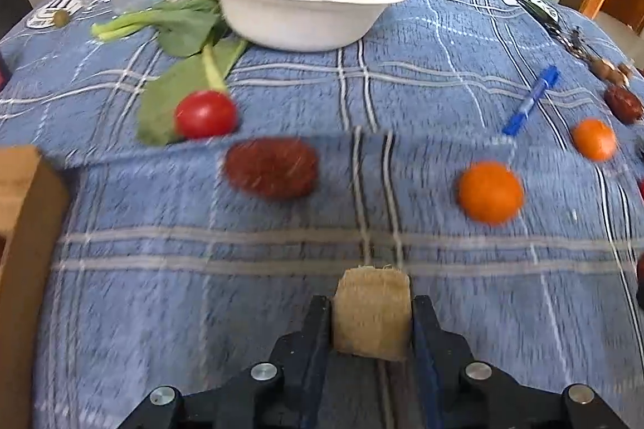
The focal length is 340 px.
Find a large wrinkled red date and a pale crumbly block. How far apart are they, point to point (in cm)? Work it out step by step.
Large wrinkled red date: at (275, 169), depth ≈ 14.0 cm
Pale crumbly block: at (371, 304), depth ≈ 10.9 cm
Gap across the image ≈ 6.3 cm
Depth gap = 14.0 - 10.9 = 3.1 cm
Total distance = √(gap across the image² + depth gap²) = √(6.3² + 3.1²) = 7.0 cm
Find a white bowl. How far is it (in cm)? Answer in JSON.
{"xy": [293, 23], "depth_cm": 18.0}
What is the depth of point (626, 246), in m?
0.176
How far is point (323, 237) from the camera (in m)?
0.149
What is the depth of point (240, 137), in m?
0.146
